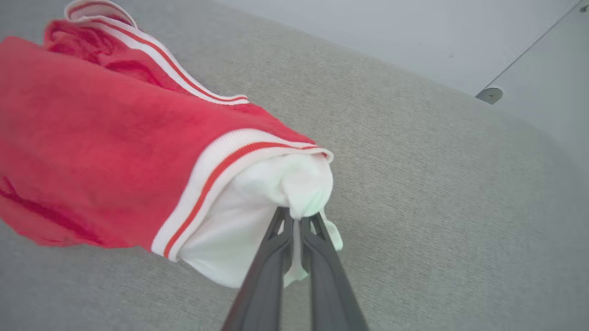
How far from the camera would you say the surface at (467,251) is in cm? -> 21.7 cm
Can you see whether the surface at (341,210) or the surface at (443,127) is farther from the camera? -> The surface at (443,127)
If I'm looking through this camera, how far away is the surface at (280,90) in cm? -> 26.1 cm
